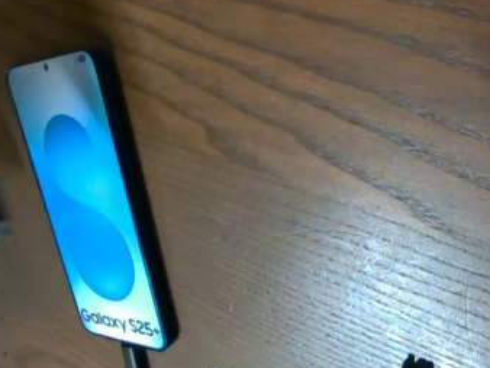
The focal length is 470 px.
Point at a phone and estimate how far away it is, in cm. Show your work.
Pixel: (65, 90)
Edges: (56, 57), (132, 342)
Size in pixels = sqrt((132 - 56)^2 + (342 - 57)^2) = 295 px
Physical size: about 15.2 cm
Distance = focal length * physical size / size in pixels = 470 * 15.2 / 295 = 24.2 cm
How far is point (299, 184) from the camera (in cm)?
18.7
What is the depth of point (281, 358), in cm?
22.5
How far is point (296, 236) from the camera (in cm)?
19.7
